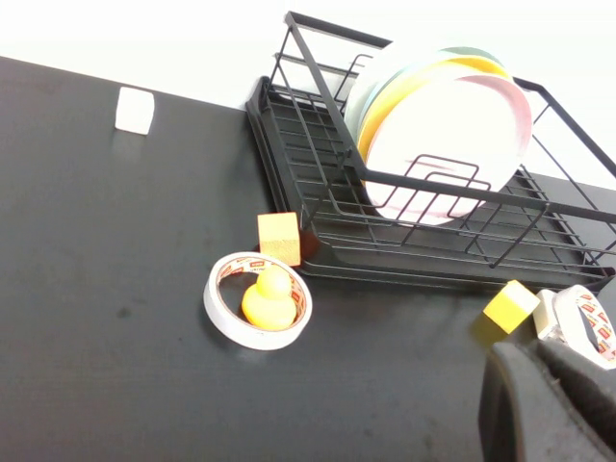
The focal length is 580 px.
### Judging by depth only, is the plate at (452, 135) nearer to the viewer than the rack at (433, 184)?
no

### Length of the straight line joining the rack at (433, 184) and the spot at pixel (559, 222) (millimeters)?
~400 mm

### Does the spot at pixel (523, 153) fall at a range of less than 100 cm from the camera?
yes

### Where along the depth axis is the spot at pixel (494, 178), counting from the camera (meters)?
It's roughly 0.708 m from the lens.

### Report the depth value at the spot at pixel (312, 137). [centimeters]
That's 71.1 cm.

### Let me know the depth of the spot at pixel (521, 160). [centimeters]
Close to 69.2 cm.

